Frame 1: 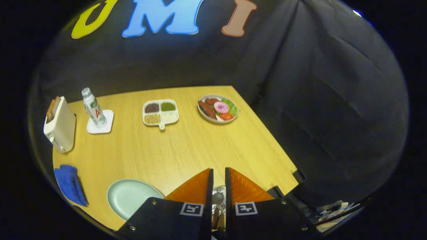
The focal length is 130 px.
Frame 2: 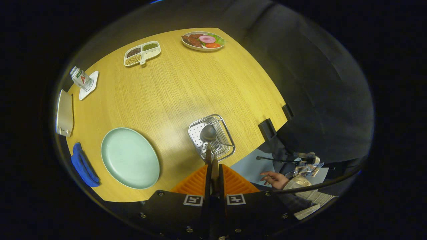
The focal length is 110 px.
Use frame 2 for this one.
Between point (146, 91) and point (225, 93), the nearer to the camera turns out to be point (146, 91).
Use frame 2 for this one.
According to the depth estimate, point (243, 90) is 0.388 metres from the camera.
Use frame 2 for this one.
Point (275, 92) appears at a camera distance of 0.455 metres.
